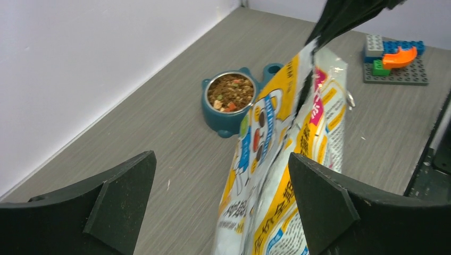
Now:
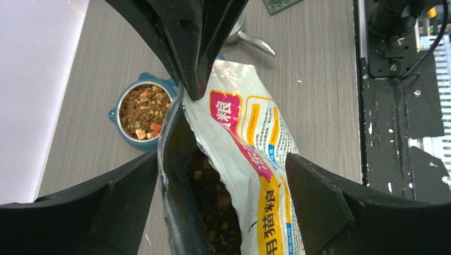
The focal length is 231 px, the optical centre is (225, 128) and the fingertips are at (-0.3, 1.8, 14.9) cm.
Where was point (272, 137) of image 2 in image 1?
[332, 123]
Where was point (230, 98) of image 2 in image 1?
[320, 72]
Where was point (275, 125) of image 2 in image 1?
[338, 116]
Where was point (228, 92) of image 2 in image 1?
[321, 68]
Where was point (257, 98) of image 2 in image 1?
[337, 85]
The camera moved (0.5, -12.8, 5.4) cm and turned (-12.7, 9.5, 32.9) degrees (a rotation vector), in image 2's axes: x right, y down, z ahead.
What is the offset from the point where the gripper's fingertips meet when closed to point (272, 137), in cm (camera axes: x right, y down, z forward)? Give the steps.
In image 1: (332, 123)
Lens distortion: small
Corrected for the turn = (332, 123) rotated by (12.7, -9.5, -32.9) degrees = (261, 28)
Disparity in y = 28 - 137 = -109 px
Pixels from centre = 28 - 128 = -100 px
Depth = (focal length * move down - pixels from centre * move ahead) / disparity = (231 * (-12.8) - (-100) * 5.4) / (-109) = (-2956.8 - (-540)) / (-109) = -2416.8 / (-109) = 22.2 cm
Right of the camera = (x - centre x) * depth / focal length = (272 - 225) * 22.2 / 231 = 4.5 cm
Down from the camera = (y - centre y) * depth / focal length = (137 - 128) * 22.2 / 231 = 0.9 cm
From the fingertips = (right, down, depth) - fingertips = (4.5, 0.9, 22.2) - (-0.3, 1.8, 14.9) = (4.8, -0.9, 7.3) cm
Between the fingers? no
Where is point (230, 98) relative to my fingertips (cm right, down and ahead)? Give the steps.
In image 1: (320, 72)
Lens distortion: small
Corrected for the turn = (320, 72) rotated by (12.7, -9.5, -32.9) degrees = (225, -16)
Disparity in y = -16 - 98 = -114 px
Pixels from centre = -16 - 128 = -144 px
Depth = (focal length * move down - pixels from centre * move ahead) / disparity = (231 * (-12.8) - (-144) * 5.4) / (-114) = (-2956.8 - (-777.6)) / (-114) = -2179.2 / (-114) = 19.1 cm
Right of the camera = (x - centre x) * depth / focal length = (230 - 225) * 19.1 / 231 = 0.4 cm
Down from the camera = (y - centre y) * depth / focal length = (98 - 128) * 19.1 / 231 = -2.5 cm
From the fingertips = (right, down, depth) - fingertips = (0.4, -2.5, 19.1) - (-0.3, 1.8, 14.9) = (0.7, -4.3, 4.2) cm
Between the fingers? no
